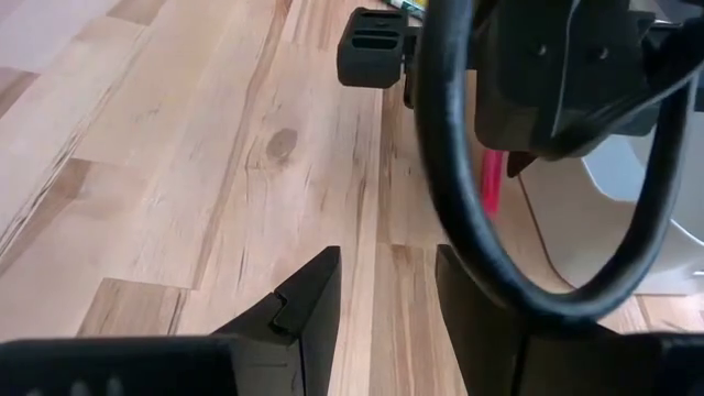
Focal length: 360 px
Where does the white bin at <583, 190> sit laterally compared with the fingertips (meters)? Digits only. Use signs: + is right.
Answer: +0.116
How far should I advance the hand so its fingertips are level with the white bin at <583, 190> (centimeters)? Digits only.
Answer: 9.3
